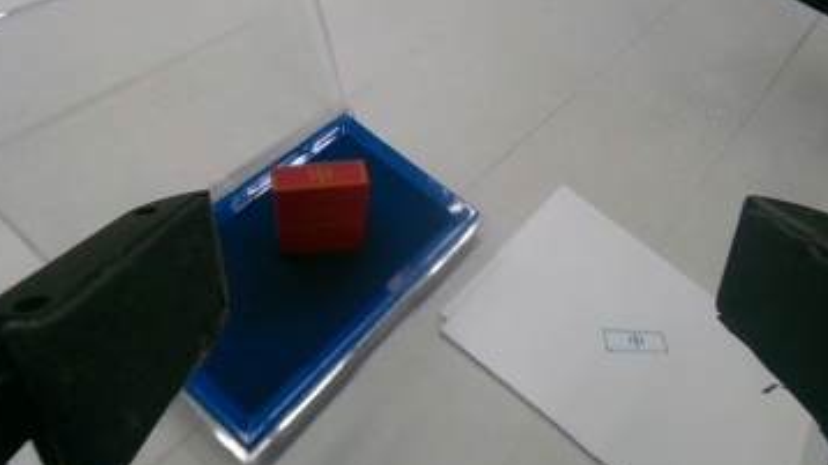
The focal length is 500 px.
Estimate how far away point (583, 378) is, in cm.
21.0
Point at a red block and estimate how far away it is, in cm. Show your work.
Location: (320, 190)
Edge pixels: (276, 212), (365, 203)
Size in the image = sqrt((365 - 276)**2 + (212 - 203)**2) = 89 px
Real size ~ 3.1 cm
Depth = focal length * real size / size in the image = 500 * 3.1 / 89 = 17.4 cm
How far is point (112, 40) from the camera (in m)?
0.17
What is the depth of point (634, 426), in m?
0.20
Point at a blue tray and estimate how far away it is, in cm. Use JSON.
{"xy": [315, 304], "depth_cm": 19.1}
